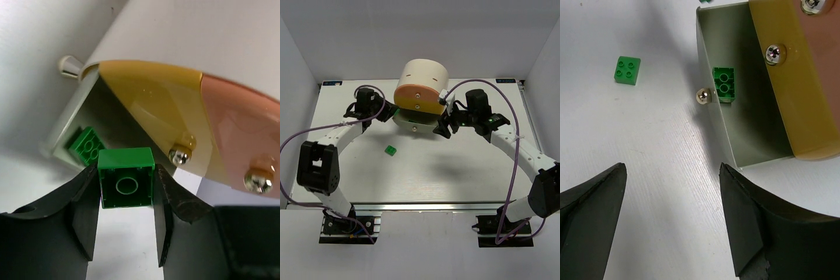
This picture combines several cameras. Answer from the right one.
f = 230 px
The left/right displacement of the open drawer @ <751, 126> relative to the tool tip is 4.3 in to the right.
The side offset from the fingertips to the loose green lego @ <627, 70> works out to 3.3 in to the left.
